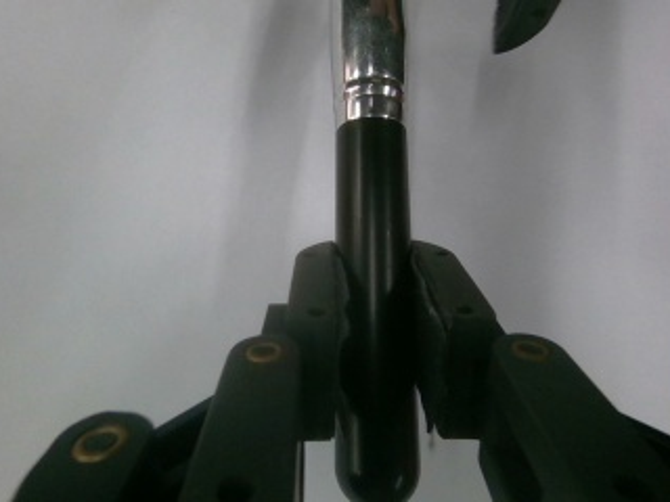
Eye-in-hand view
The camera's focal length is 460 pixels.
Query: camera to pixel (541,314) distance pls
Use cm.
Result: About 14.7 cm
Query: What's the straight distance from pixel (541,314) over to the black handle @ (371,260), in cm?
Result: About 9.0 cm
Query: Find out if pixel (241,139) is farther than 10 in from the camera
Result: No
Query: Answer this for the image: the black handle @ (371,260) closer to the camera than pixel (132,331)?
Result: Yes
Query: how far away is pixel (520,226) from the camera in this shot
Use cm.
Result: About 15.3 cm
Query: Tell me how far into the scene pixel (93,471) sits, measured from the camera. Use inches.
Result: About 2.0 in
